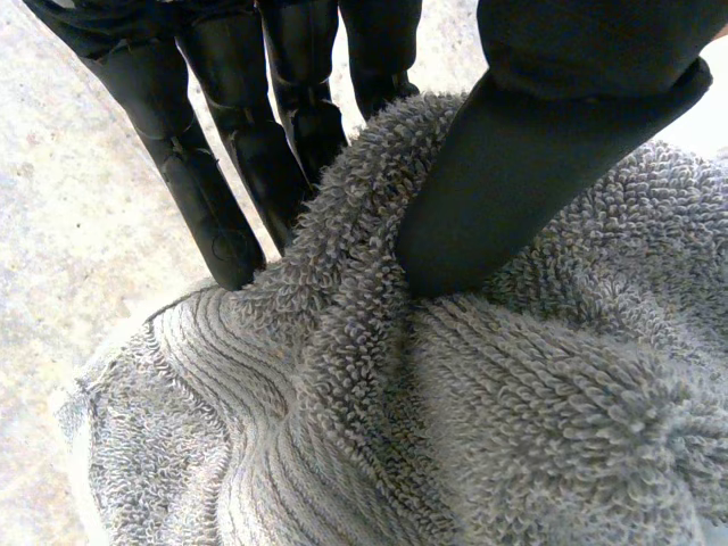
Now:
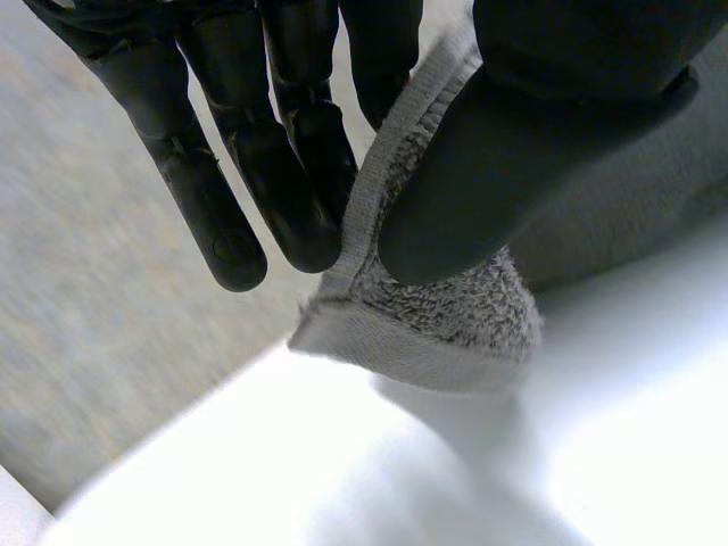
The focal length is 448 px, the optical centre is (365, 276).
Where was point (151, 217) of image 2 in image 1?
[35, 355]
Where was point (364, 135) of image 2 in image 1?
hidden
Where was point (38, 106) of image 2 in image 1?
out of view
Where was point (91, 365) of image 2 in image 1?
out of view
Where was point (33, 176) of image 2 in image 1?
out of view
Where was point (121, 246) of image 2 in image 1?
[3, 390]
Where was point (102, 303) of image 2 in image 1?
out of view
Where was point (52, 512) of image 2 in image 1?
out of view
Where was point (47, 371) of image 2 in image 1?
out of view
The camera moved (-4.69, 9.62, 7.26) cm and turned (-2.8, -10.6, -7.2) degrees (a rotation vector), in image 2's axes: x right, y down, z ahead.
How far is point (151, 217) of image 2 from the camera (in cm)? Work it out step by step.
Same point in image 1: (35, 355)
Lens distortion: small
Corrected for the turn = (35, 355) rotated by (2.8, 10.6, 7.2) degrees = (145, 293)
Disparity in y = 293 - 217 = 76 px
Pixels from centre = 293 - 276 = 17 px
Depth = (focal length × move down - pixels from centre × move ahead) / disparity = (448 × 9.62 - 17 × 7.26) / 76 = (4309.76 - 123.42) / 76 = 4186.34 / 76 = 55.1 cm
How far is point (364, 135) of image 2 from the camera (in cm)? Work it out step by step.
Same point in image 1: hidden, so can't triangulate
Estimated depth ≈ 62.9 cm
